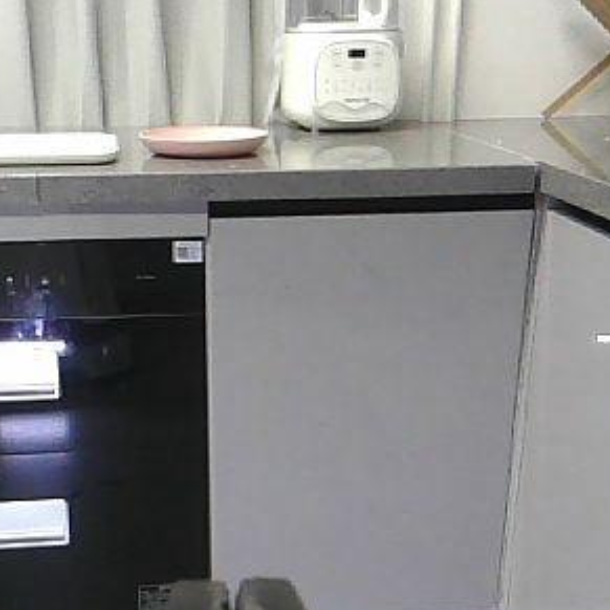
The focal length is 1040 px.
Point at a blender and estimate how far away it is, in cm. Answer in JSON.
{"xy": [344, 40], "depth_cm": 171.7}
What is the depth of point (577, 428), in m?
1.351
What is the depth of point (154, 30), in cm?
190.8
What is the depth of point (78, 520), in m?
1.566
